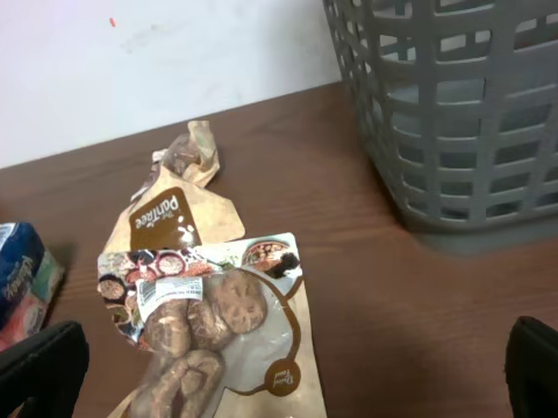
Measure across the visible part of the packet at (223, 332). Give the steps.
Actual size ≈ 12.8 cm
Edge pixels: (128, 341), (310, 324)
Size in pixels = √((310 - 128)² + (341 - 324)²) = 183 px
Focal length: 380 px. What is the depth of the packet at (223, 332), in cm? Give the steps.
Depth = focal length × actual size / size in pixels = 380 × 12.8 / 183 = 26.6 cm
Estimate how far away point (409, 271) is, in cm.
29.1
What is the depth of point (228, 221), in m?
0.371
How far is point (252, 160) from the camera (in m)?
0.477
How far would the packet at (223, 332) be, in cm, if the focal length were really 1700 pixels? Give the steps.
Depth = focal length × actual size / size in pixels = 1700 × 12.8 / 183 = 118.9 cm
